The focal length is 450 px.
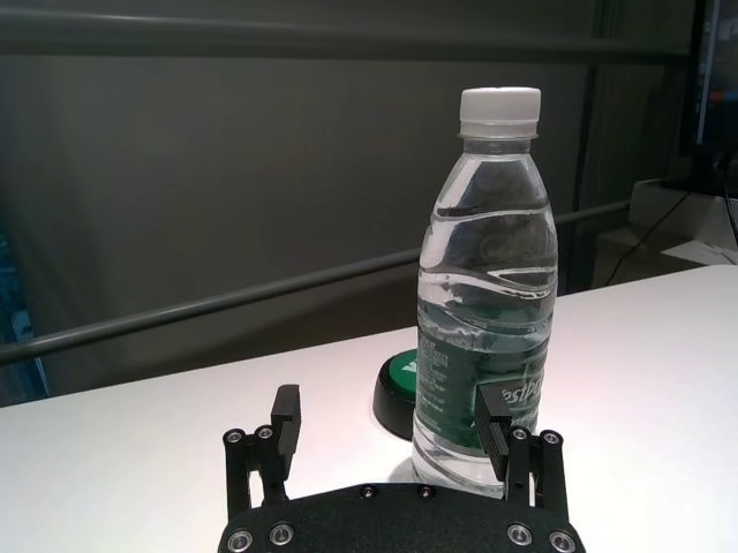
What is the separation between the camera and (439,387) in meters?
0.224

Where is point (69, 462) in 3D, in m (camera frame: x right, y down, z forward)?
(-0.208, 0.131, 0.314)

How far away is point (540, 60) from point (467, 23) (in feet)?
0.541

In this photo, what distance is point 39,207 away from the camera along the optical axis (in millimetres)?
684

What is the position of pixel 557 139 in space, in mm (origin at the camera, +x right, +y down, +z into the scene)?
(478, -338, 1117)

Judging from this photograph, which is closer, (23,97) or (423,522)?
(423,522)

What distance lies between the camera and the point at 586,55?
0.902 m

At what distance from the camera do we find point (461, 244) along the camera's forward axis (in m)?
0.201

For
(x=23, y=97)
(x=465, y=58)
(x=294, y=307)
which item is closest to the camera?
(x=23, y=97)

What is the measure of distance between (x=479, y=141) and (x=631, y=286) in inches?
18.88

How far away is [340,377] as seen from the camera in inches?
15.85

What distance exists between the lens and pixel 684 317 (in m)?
0.484

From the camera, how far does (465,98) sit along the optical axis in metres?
0.193

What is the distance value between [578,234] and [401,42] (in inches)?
30.38

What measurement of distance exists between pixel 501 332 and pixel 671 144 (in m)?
1.302

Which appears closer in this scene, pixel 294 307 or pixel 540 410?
pixel 540 410

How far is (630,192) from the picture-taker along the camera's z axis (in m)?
1.293

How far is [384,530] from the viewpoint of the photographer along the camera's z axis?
98 mm

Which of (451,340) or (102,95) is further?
(102,95)

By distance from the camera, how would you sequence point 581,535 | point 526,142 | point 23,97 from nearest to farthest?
point 526,142 → point 581,535 → point 23,97

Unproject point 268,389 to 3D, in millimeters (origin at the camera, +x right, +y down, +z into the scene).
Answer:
(-83, 98, 386)

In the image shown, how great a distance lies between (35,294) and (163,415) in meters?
0.522

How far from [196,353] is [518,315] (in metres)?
0.796
